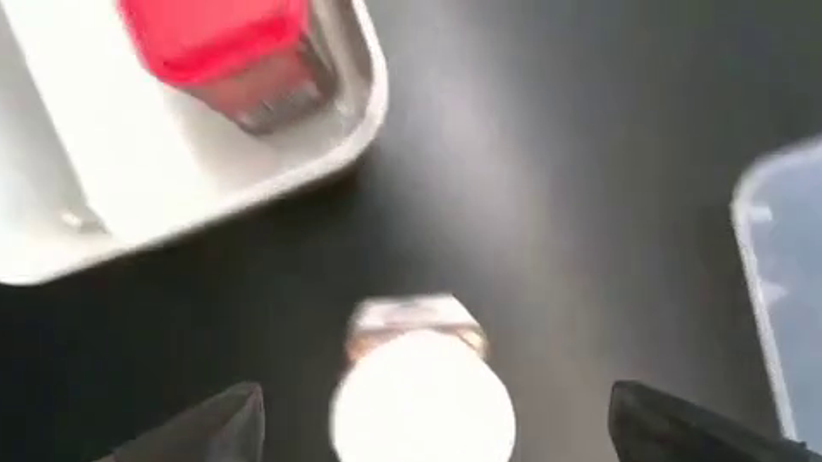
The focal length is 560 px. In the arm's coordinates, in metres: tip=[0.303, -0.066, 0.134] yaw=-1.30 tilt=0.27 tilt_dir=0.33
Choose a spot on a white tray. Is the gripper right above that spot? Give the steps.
White tray: at (105, 164)
Spot straight below the gripper: (419, 325)
Gap right in the image ≈ -0.134 m
Gap up in the image ≈ 0.069 m
Image right, in the arm's axes = (cos(yaw), sin(yaw)) = (cos(-1.30), sin(-1.30)) = (0.267, -0.964)
Image up, in the arm's axes = (-sin(yaw), cos(yaw)) = (0.964, 0.267)
Move = gap right · image right + gap up · image up = -0.134 · (0.267, -0.964) + 0.069 · (0.964, 0.267) = (0.031, 0.148) m
Target = tip + move = (0.303, -0.066) + (0.031, 0.148) = (0.334, 0.082) m
Distance to move = √(0.031² + 0.148²) = 0.151 m
Lined up (within 0.02 m)? 0.151 ≥ 0.02, so no
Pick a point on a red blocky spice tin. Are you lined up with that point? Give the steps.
Red blocky spice tin: at (233, 50)
Spot straight below the gripper: (419, 325)
Gap right in the image ≈ -0.055 m
Gap up in the image ≈ 0.086 m
Image right, in the arm's axes = (cos(yaw), sin(yaw)) = (cos(-1.30), sin(-1.30)) = (0.267, -0.964)
Image up, in the arm's axes = (-sin(yaw), cos(yaw)) = (0.964, 0.267)
Move = gap right · image right + gap up · image up = -0.055 · (0.267, -0.964) + 0.086 · (0.964, 0.267) = (0.068, 0.076) m
Target = tip + move = (0.303, -0.066) + (0.068, 0.076) = (0.371, 0.010) m
Distance to move = √(0.068² + 0.076²) = 0.102 m
Lined up (within 0.02 m)? 0.102 ≥ 0.02, so no
